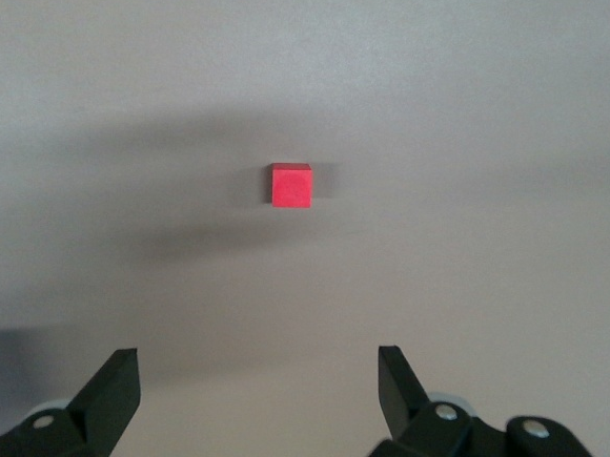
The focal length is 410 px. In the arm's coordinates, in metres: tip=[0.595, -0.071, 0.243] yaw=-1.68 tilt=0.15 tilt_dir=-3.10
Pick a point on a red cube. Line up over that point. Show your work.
Red cube: at (291, 178)
Going straight down, the gripper lands at: (266, 201)
Gap right in the picture ≈ 0.023 m
Gap up in the picture ≈ 0.030 m
Picture right, in the arm's axes = (cos(yaw), sin(yaw)) = (cos(-1.68), sin(-1.68)) = (-0.109, -0.994)
Picture up, in the arm's axes = (-sin(yaw), cos(yaw)) = (0.994, -0.109)
Move = gap right · picture right + gap up · picture up = 0.023 · (-0.109, -0.994) + 0.030 · (0.994, -0.109) = (0.027, -0.026) m
New position = tip + move = (0.595, -0.071) + (0.027, -0.026) = (0.622, -0.097) m
Distance to move = √(0.027² + (-0.026)²) = 0.037 m
Lined up before moving (within 0.02 m)? 0.037 ≥ 0.02, so no
